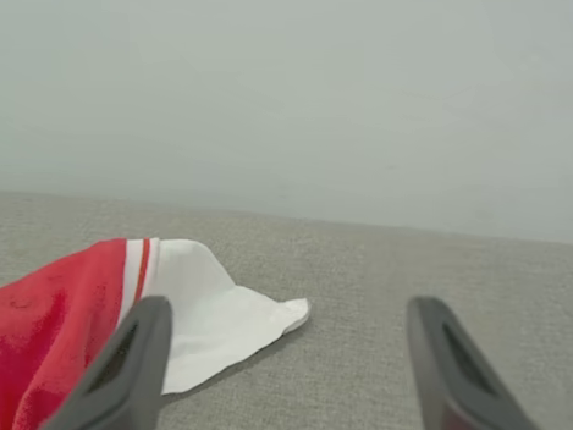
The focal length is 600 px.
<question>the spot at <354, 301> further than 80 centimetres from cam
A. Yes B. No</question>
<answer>B</answer>
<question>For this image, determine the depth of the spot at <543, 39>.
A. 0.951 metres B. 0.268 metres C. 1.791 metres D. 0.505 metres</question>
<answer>D</answer>
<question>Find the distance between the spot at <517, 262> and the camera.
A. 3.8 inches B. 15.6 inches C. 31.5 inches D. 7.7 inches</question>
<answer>B</answer>
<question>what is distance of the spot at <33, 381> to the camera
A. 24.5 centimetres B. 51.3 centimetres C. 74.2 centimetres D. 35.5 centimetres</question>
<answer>A</answer>
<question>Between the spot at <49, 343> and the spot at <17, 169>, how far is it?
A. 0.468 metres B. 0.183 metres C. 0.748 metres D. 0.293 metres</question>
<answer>A</answer>
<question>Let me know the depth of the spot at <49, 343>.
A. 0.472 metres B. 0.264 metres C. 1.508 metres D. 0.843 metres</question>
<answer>B</answer>
